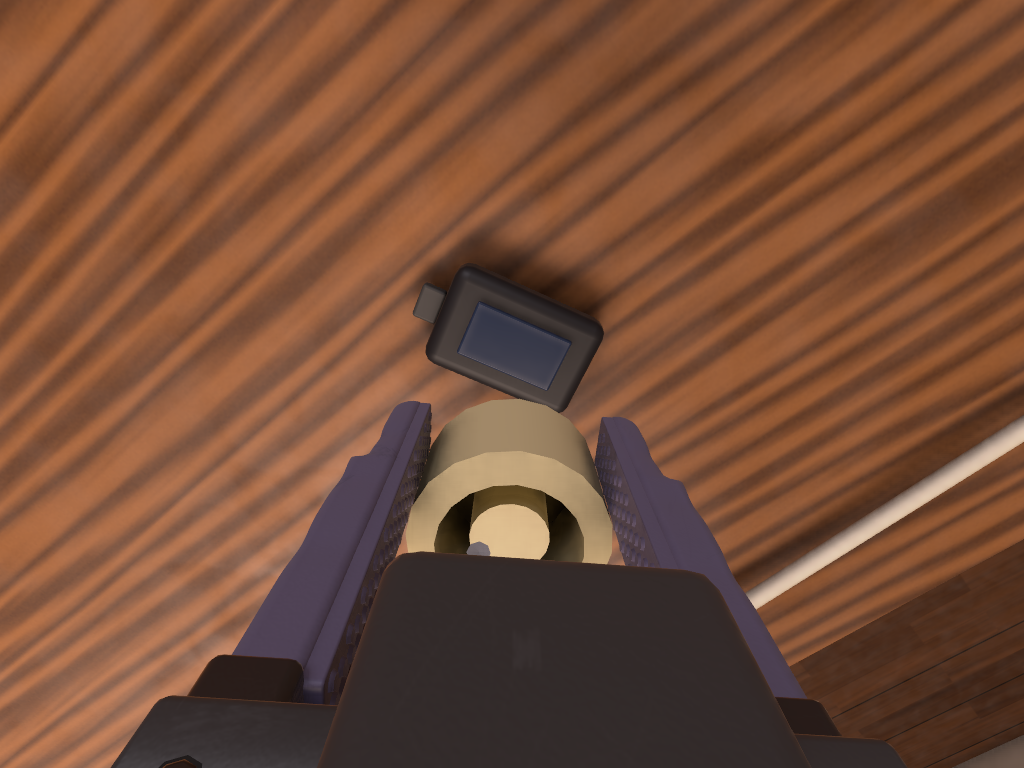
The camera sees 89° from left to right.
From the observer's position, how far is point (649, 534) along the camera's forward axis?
0.356 ft

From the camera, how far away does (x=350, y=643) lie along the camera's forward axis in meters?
0.084

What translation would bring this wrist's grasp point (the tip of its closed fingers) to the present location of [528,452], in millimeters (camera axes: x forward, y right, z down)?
(-36, 3, 2)

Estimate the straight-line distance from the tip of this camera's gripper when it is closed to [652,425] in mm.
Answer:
189

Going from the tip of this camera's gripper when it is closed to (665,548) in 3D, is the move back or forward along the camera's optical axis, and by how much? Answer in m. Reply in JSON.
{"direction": "back", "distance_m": 0.063}

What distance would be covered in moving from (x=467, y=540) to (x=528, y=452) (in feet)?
0.165

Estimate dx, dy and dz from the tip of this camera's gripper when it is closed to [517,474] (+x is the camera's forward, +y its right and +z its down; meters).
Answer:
(-0.036, 0.001, 0.007)

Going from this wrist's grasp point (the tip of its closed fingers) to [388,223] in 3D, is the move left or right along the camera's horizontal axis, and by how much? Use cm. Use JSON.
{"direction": "left", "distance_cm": 7.0}

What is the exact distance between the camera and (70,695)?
41.9cm

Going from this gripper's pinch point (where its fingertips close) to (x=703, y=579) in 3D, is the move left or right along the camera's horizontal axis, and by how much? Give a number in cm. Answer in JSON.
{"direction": "right", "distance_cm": 1.7}

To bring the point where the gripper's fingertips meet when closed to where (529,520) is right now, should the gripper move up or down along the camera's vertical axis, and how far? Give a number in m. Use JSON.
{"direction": "down", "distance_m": 0.021}

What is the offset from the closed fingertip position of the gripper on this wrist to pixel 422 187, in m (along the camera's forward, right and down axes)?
(0.117, -0.050, -0.123)

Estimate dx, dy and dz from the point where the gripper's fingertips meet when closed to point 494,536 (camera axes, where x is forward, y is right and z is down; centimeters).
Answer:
(-2.5, -0.6, 2.6)

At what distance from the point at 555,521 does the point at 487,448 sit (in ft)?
0.173

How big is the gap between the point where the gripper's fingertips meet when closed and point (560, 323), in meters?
0.129

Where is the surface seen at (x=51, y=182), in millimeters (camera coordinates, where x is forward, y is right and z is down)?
(285, -250, -110)

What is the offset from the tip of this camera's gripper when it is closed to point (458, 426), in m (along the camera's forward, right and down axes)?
(-0.011, -0.017, -0.003)

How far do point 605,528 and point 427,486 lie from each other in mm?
48

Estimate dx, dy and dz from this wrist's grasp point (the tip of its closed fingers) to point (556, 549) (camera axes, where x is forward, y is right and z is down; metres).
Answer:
(-0.007, 0.013, 0.035)

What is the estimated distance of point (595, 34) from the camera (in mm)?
260
